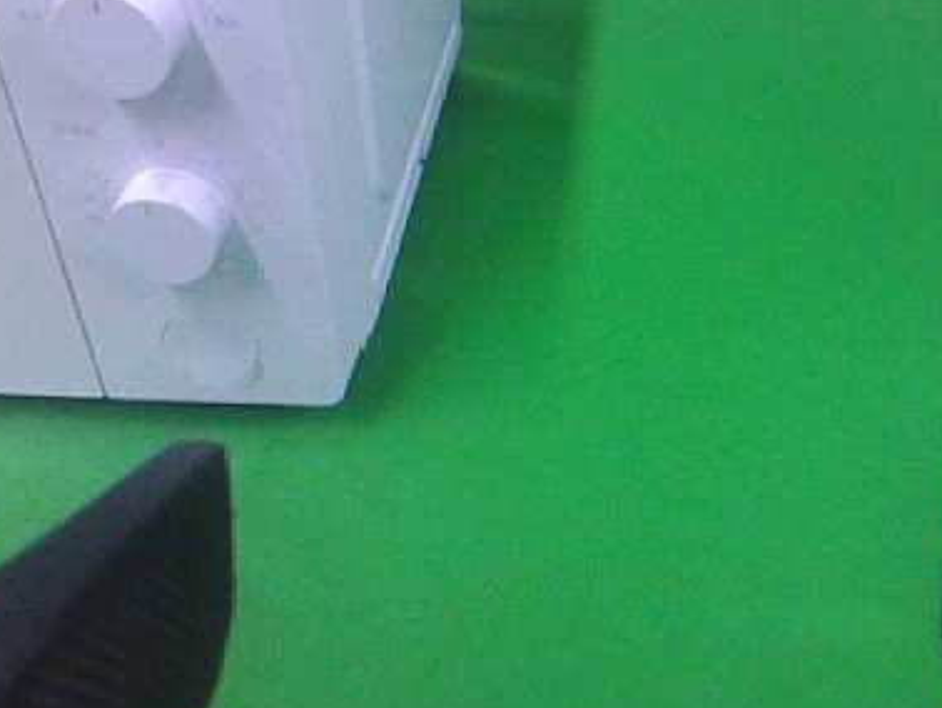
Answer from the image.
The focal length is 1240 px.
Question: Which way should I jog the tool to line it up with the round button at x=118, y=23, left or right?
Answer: Compared with the jaws, the round button at x=118, y=23 is off to the left.

